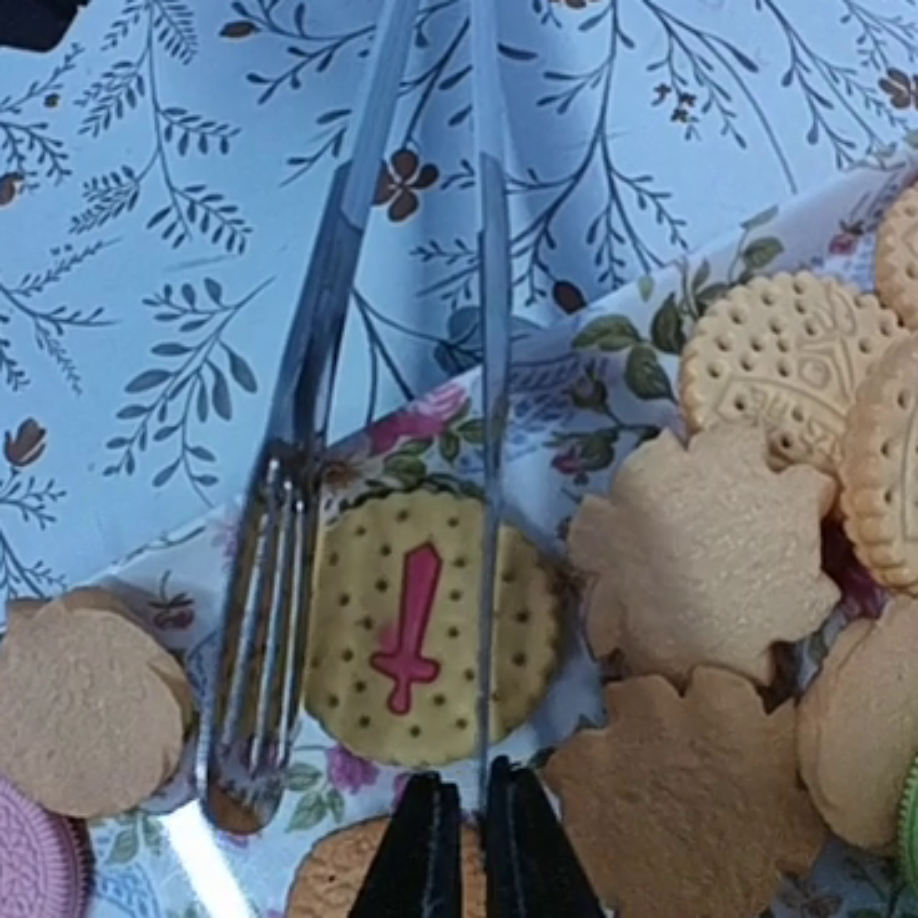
When the leaf-shaped cookie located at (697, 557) is moved to the floral tray located at (188, 896), does it go right or left in the photo?

Left.

From the leaf-shaped cookie, is the floral tray located at (188, 896) down or up in the frame?

Down.

